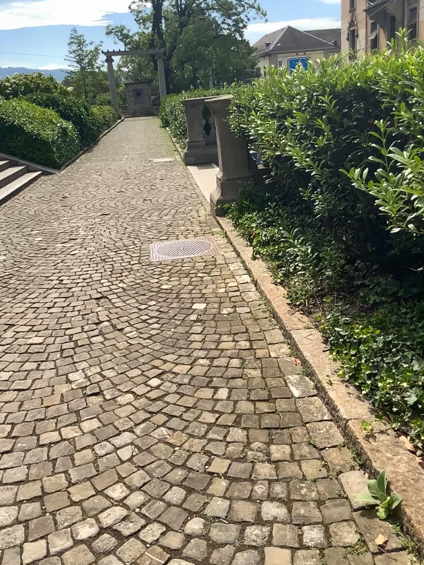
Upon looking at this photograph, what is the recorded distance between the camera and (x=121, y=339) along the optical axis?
3316mm

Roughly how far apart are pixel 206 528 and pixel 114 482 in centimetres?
45

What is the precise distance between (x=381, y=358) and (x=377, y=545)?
999 millimetres

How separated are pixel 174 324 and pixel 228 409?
1086mm

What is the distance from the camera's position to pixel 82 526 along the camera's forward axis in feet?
6.06

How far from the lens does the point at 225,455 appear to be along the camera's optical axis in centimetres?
217

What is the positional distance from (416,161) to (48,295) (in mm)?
3228

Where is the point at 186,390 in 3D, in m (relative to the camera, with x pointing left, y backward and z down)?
(0.13, -2.69, 0.56)

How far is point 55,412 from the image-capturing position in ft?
8.41

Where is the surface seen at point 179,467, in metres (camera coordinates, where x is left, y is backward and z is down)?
(0.13, -2.12, 0.76)

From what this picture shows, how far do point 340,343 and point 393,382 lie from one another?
0.44 m

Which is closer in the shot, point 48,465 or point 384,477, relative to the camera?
point 384,477

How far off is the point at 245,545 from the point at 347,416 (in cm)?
76

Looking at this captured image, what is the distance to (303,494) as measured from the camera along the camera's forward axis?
1918 mm

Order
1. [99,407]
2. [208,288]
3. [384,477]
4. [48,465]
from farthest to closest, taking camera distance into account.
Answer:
[208,288]
[99,407]
[48,465]
[384,477]

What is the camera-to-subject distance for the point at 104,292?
4185 millimetres

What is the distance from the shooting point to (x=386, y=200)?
218cm

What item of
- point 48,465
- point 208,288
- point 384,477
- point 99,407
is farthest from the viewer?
point 208,288

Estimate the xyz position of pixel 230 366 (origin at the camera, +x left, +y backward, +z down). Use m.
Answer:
(-0.10, -2.90, 0.47)

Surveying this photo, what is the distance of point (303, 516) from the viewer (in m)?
1.82

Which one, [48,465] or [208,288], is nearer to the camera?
[48,465]

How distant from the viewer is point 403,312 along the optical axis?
2.83 m

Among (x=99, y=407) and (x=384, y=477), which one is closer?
(x=384, y=477)
